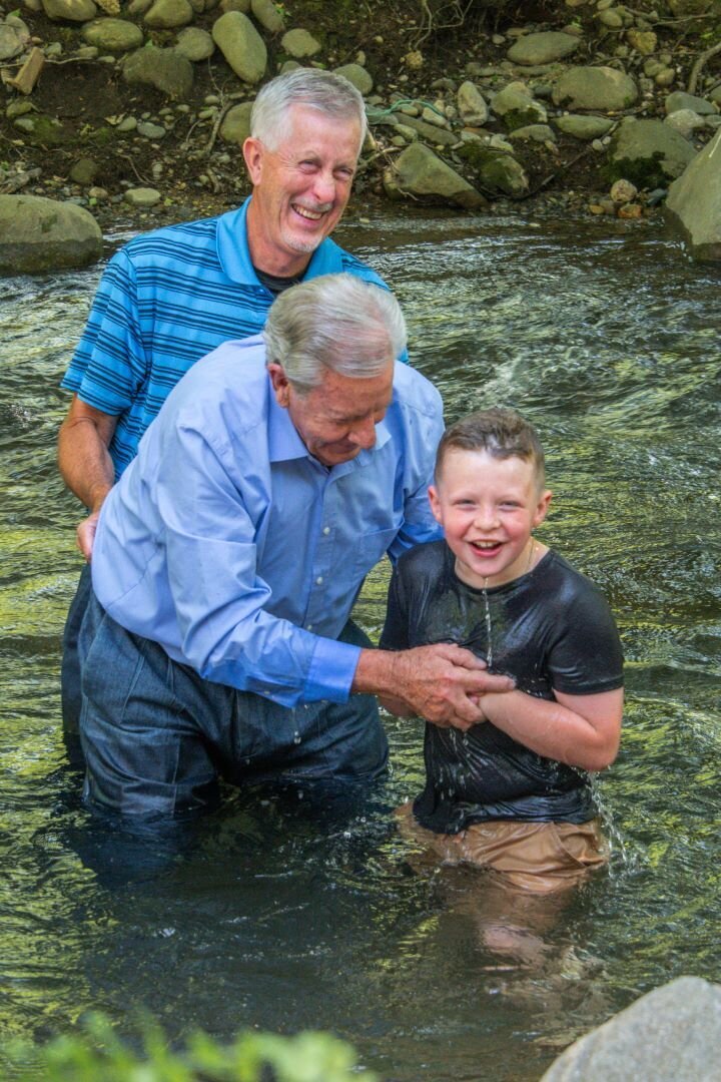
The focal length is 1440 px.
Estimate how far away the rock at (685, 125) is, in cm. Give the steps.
Opposite edges: (665, 119), (705, 124)
True size ≈ 36.4 cm
Size in pixels = √((705 - 665)² + (124 - 119)²) = 40 px
Distance = focal length · true size / size in pixels = 1440 · 36.4 / 40 = 1310.4 cm
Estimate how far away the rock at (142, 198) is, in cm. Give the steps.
Opposite edges: (123, 197), (161, 197)
True size ≈ 31.8 cm
Size in pixels = 161 - 123 = 38 px
Distance = focal length · true size / size in pixels = 1440 · 31.8 / 38 = 1205.1 cm
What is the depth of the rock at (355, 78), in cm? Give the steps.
Opposite edges: (339, 67), (370, 92)
True size ≈ 37.8 cm
Size in pixels = √((370 - 339)² + (92 - 67)²) = 40 px
Distance = focal length · true size / size in pixels = 1440 · 37.8 / 40 = 1360.8 cm
